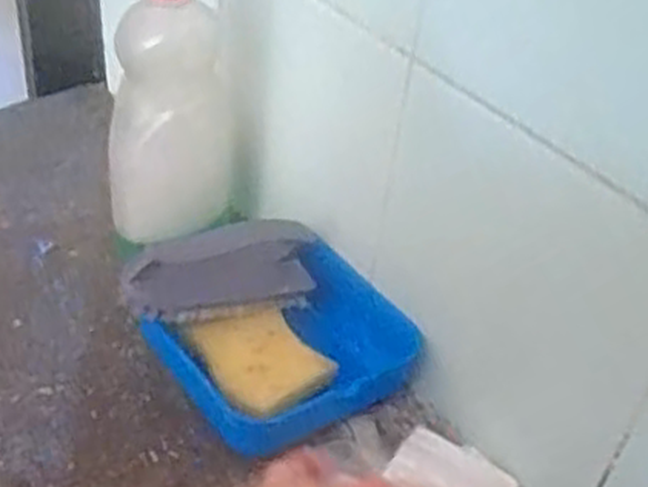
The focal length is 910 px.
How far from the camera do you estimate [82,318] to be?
2.150ft

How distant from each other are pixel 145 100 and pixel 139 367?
0.18 meters

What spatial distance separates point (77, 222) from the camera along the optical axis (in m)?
0.73

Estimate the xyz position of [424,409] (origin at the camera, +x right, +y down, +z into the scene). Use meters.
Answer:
(0.067, 0.114, 0.631)

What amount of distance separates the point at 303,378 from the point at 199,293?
88 mm

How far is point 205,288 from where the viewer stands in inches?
23.05

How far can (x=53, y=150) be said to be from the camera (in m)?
0.80

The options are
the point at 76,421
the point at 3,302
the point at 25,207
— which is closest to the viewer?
the point at 76,421

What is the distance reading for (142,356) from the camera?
63.0 centimetres

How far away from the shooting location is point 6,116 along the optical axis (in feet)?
2.76

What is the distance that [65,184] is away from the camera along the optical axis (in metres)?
0.76

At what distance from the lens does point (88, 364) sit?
621 mm

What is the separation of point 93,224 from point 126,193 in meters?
0.14

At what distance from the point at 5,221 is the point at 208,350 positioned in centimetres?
24.7

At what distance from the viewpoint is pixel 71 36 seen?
2023mm

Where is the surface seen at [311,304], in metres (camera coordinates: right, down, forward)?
(-0.010, 0.043, 0.639)

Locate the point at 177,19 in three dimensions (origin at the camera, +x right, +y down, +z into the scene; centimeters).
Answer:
(-9.2, -13.9, 56.1)

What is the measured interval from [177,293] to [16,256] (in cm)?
19.6

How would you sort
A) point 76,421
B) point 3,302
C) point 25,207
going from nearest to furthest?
point 76,421, point 3,302, point 25,207

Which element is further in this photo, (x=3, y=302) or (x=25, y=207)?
(x=25, y=207)

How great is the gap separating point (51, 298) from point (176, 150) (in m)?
0.16
